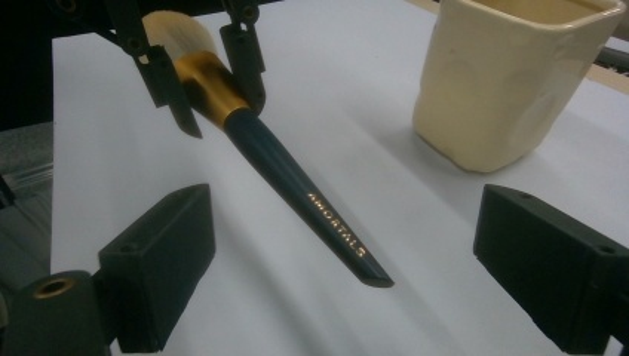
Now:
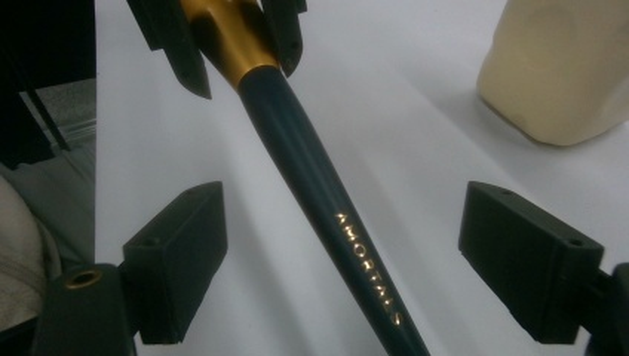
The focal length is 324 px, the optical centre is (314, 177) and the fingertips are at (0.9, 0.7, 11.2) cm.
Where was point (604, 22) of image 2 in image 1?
[498, 71]
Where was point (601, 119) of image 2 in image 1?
[513, 148]
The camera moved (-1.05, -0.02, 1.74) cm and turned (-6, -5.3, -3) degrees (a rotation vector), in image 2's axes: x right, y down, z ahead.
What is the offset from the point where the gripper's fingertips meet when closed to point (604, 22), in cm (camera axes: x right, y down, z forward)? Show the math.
Same point in image 1: (498, 71)
Lens distortion: small
Without the rotation = (498, 71) rotated by (6, 5.3, 3) degrees = (556, 36)
Parallax in x = 556 - 604 = -48 px
Pixels from centre = 556 - 314 = 242 px
Depth = (focal length · move right - pixels from centre · move ahead) / parallax = (324 · (-1.05) - 242 · 1.74) / (-48) = (-340.2 - 421.08) / (-48) = -761.28 / (-48) = 15.9 cm
Right of the camera ≈ 14.4 cm
Down from the camera ≈ -7.7 cm
From the fingertips = (right, down, depth) - fingertips = (14.4, -7.7, 15.9) - (0.9, 0.7, 11.2) = (13.5, -8.4, 4.7) cm
If I closed now, would that point be between the fingertips? no
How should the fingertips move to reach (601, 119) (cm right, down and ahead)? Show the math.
Same point in image 1: (513, 148)
Lens distortion: small
Without the rotation = (513, 148) rotated by (6, 5.3, 3) degrees = (562, 122)
Parallax in x = 562 - 601 = -39 px
Pixels from centre = 562 - 314 = 248 px
Depth = (focal length · move right - pixels from centre · move ahead) / parallax = (324 · (-1.05) - 248 · 1.74) / (-39) = (-340.2 - 431.52) / (-39) = -771.72 / (-39) = 19.8 cm
Right of the camera ≈ 17.8 cm
Down from the camera ≈ -3.6 cm
From the fingertips = (right, down, depth) - fingertips = (17.8, -3.6, 19.8) - (0.9, 0.7, 11.2) = (16.9, -4.3, 8.6) cm
If I closed now, would that point be between the fingertips? no
